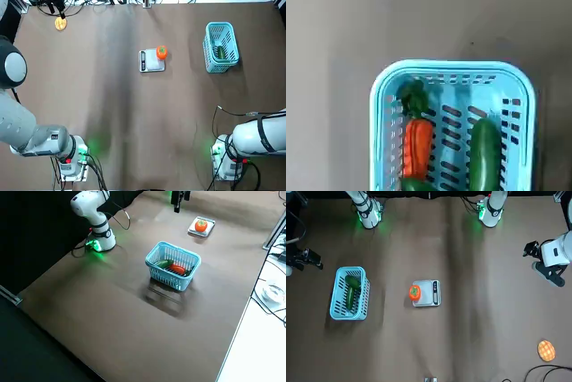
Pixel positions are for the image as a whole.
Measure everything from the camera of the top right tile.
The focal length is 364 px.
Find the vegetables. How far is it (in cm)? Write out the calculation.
Pixel: (483, 166)
Edge pixels: (469, 165), (500, 166)
Size in the image = sqrt((500 - 469)**2 + (166 - 165)**2) = 31 px
Physical size ~ 4.7 cm
Distance = focal length * physical size / size in the image = 364 * 4.7 / 31 = 55.2 cm
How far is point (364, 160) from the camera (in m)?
0.601
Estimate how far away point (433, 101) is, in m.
0.582
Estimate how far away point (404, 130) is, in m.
0.568
